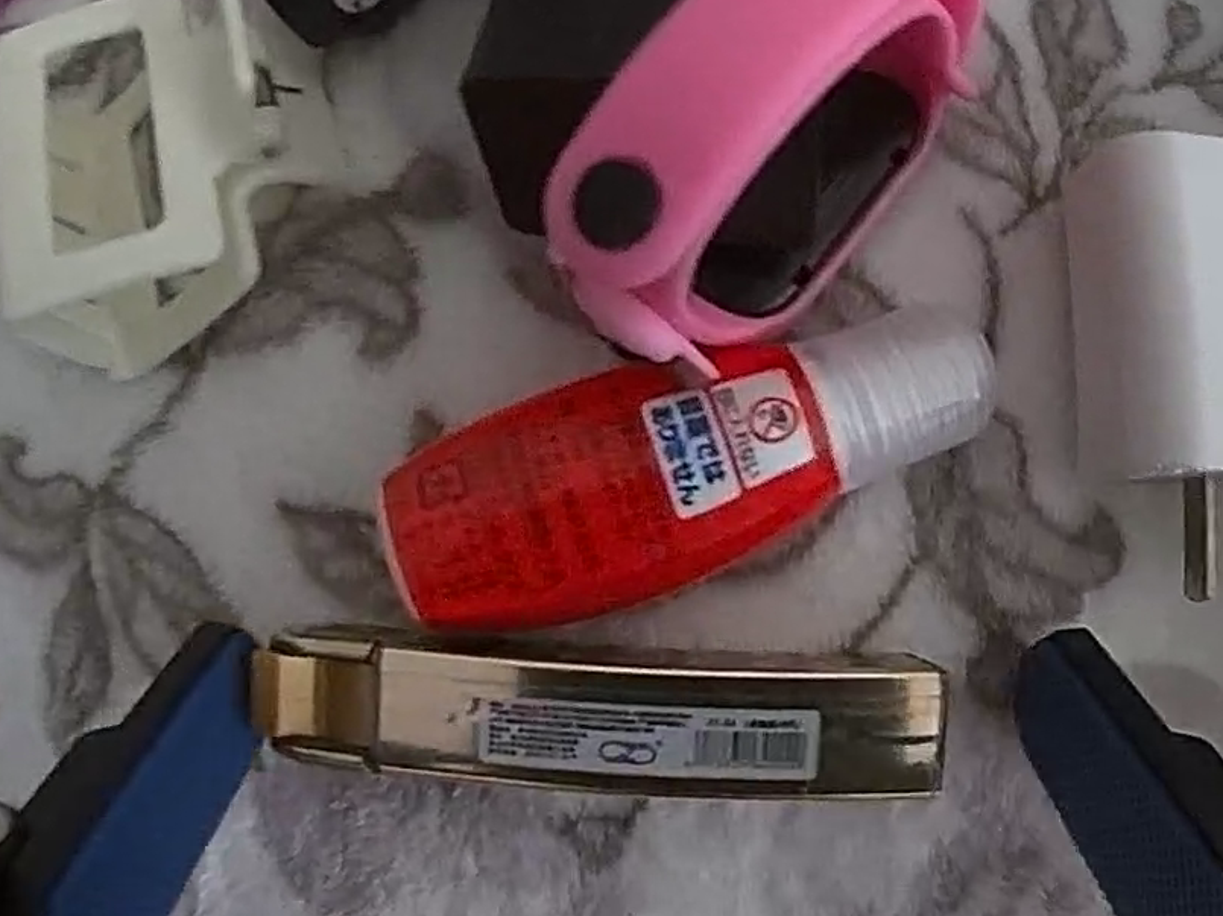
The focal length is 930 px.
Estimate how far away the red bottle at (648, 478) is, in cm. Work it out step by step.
Actual size ≈ 7.6 cm
Endpoints: (391, 565), (990, 365)
Size in the image = √((990 − 391)² + (565 − 365)²) = 632 px
Depth = focal length × actual size / size in the image = 930 × 7.6 / 632 = 11.2 cm
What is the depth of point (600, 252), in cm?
8.2
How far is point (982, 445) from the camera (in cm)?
11.9
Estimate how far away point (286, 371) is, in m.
0.129
